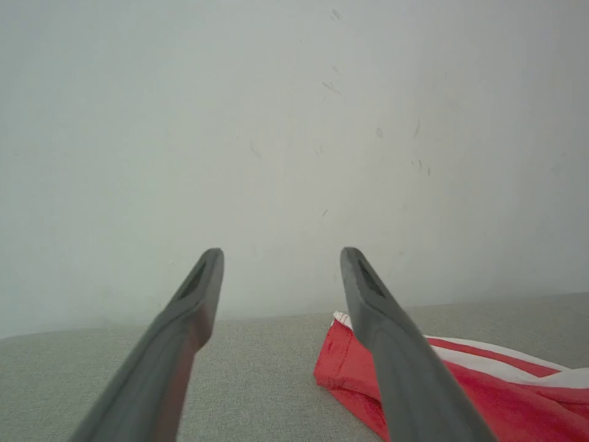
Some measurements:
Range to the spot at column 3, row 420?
262 millimetres
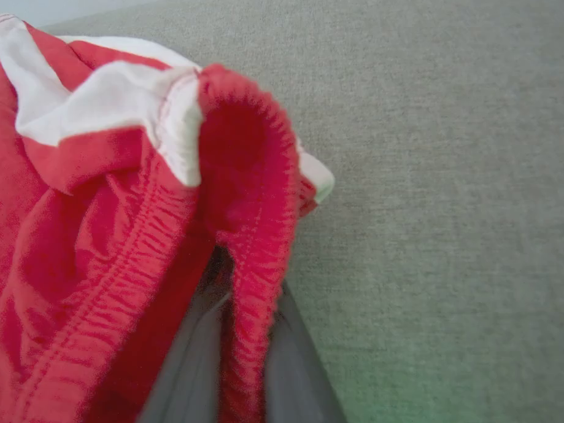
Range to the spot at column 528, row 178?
119 millimetres
